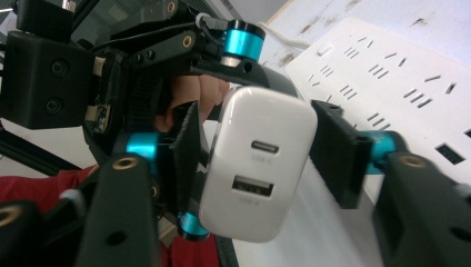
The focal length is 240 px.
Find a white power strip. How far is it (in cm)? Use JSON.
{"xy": [398, 87], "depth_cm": 16.0}
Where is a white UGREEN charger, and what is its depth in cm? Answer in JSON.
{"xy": [263, 136], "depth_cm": 8.1}
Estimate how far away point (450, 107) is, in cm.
13.0
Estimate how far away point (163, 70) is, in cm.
12.4
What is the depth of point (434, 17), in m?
0.213
